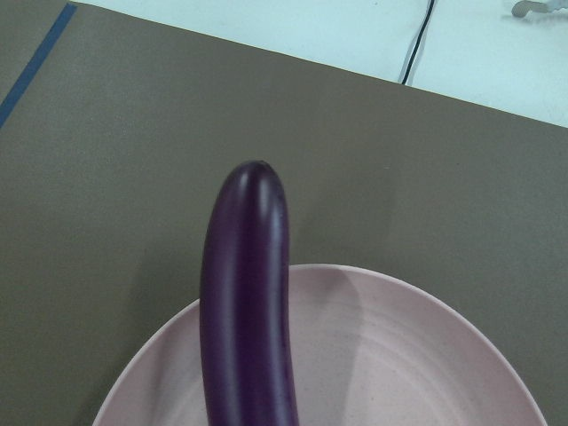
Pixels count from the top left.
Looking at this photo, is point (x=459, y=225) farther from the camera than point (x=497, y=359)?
yes
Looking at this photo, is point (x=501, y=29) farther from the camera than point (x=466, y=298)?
yes
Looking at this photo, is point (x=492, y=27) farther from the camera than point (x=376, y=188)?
yes
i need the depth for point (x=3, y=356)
about 23.6 centimetres
